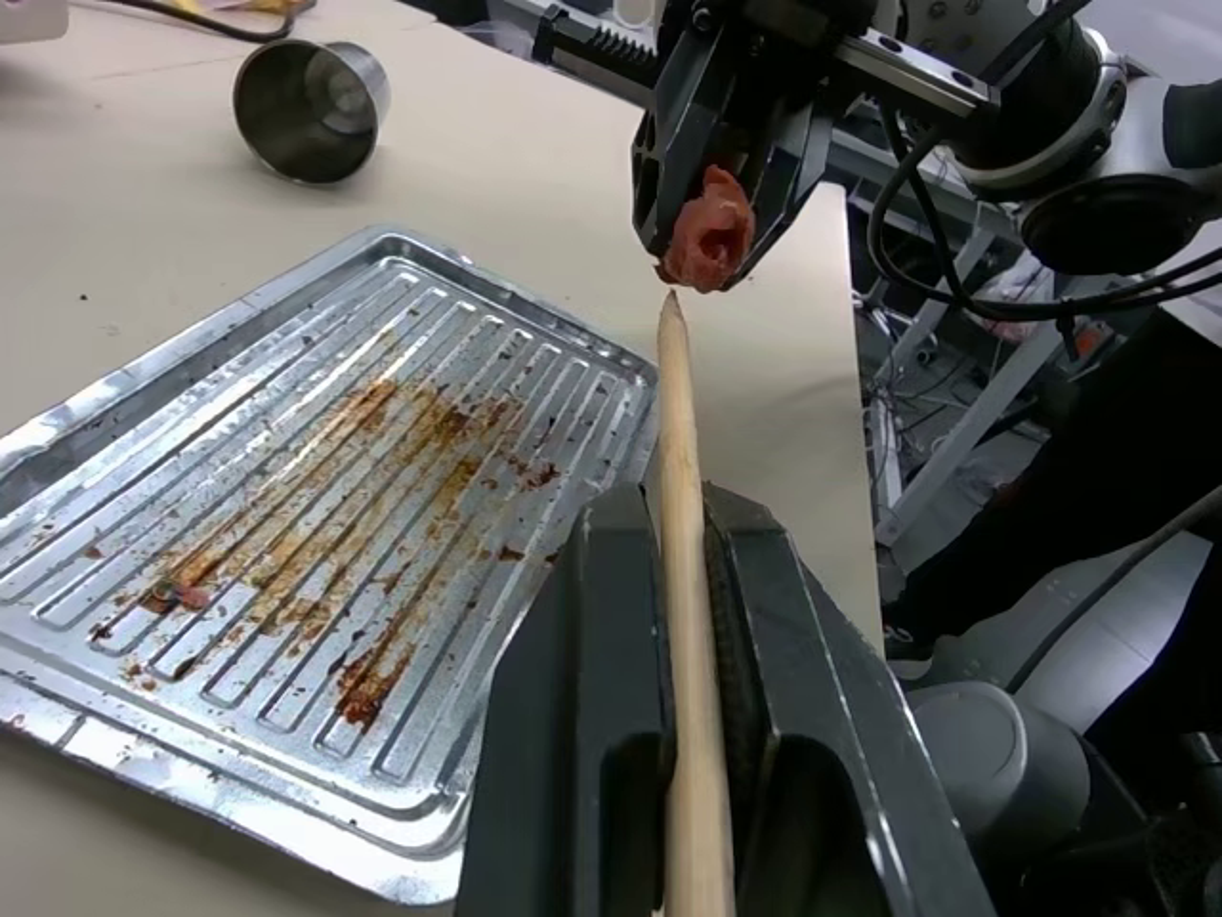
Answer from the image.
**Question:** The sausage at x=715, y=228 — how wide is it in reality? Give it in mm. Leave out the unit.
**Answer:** 14

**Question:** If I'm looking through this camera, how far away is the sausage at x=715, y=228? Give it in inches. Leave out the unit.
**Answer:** 5.6

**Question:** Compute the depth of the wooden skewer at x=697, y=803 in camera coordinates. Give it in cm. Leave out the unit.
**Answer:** 6.0

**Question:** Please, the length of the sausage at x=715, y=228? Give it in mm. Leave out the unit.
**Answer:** 22

